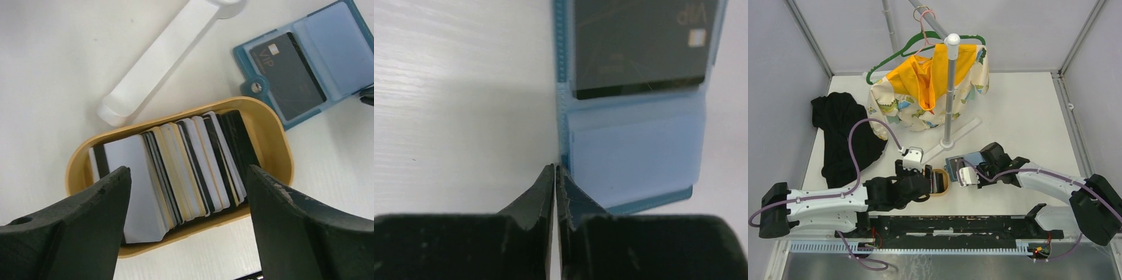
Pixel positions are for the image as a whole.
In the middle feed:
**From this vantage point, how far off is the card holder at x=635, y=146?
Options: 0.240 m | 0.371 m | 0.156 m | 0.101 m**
0.156 m

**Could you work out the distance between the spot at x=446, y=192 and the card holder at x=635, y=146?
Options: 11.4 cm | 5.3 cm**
11.4 cm

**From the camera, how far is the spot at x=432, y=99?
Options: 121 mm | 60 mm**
121 mm

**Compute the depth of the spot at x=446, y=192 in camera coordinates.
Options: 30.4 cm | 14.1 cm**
14.1 cm

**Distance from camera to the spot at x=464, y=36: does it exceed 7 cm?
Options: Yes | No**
Yes

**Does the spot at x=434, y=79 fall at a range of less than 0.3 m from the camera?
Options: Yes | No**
Yes

